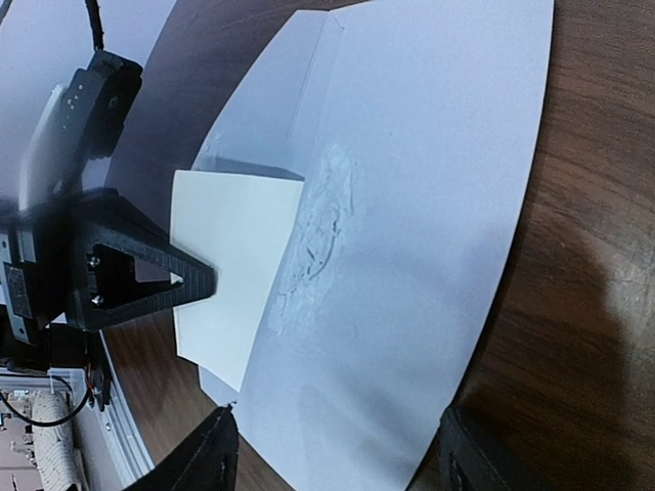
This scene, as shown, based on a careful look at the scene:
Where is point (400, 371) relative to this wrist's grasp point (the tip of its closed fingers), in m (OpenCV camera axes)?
(0.020, -0.013, 0.013)

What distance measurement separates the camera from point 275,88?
0.567 ft

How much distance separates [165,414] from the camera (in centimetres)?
22.0

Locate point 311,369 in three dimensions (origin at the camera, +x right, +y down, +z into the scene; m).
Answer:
(-0.008, 0.049, 0.129)

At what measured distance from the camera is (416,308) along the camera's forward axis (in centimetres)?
10.5

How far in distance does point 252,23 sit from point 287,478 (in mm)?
284

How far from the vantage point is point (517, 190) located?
0.292 ft

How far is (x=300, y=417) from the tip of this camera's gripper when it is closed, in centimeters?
4.4

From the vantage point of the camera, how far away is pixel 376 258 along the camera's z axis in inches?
4.63

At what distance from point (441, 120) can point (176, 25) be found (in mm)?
436

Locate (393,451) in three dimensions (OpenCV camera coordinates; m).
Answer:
(0.021, 0.070, 0.102)

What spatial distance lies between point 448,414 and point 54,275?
0.577 ft

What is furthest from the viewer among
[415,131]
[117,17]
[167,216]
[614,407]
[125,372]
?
[117,17]

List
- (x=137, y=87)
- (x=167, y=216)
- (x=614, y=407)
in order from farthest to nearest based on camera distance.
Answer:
(x=167, y=216) > (x=137, y=87) > (x=614, y=407)

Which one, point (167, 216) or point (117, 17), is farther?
point (117, 17)

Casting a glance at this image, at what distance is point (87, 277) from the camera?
14.2cm

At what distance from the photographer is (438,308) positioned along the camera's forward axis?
0.10 metres

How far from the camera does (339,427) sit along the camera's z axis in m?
0.12

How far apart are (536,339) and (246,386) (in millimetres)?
130

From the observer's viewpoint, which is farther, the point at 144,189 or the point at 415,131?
the point at 144,189

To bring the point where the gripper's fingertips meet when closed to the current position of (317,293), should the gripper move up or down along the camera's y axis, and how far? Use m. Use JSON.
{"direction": "up", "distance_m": 0.036}

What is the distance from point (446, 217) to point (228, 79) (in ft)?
0.63

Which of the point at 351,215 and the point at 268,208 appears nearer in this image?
the point at 351,215

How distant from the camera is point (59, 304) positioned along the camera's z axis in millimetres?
138

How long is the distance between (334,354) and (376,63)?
0.12 m

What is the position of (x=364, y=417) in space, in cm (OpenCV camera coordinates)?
(1.1, 6.1, 11.1)

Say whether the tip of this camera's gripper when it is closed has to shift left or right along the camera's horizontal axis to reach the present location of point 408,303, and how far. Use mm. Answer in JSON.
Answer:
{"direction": "right", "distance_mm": 23}
